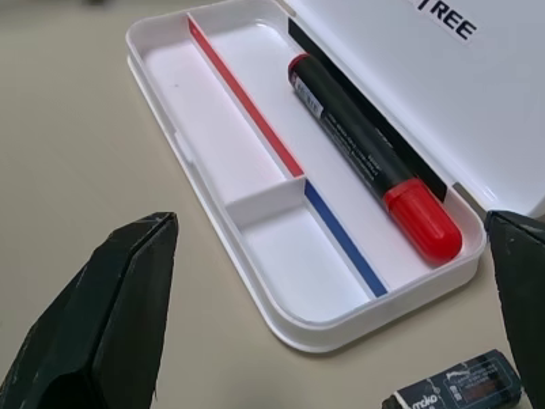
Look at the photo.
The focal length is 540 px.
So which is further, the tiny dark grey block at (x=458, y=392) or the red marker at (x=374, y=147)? The red marker
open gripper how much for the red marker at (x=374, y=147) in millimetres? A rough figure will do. Around 17 millimetres
